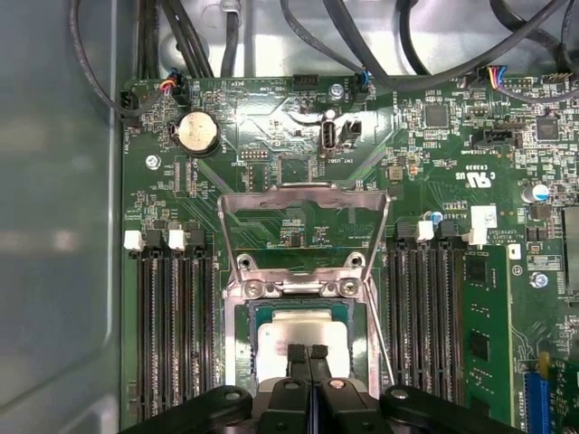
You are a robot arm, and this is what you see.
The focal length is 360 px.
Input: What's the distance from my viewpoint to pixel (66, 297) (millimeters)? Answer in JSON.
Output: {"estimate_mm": 141}
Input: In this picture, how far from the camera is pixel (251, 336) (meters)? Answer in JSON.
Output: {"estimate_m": 0.173}
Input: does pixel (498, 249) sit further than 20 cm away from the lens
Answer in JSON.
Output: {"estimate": false}
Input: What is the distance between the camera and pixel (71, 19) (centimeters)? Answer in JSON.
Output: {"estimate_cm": 14.3}
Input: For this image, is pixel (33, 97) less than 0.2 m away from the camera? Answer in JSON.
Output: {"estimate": true}
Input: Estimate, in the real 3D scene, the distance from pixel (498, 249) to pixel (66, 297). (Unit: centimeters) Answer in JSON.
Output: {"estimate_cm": 17.8}
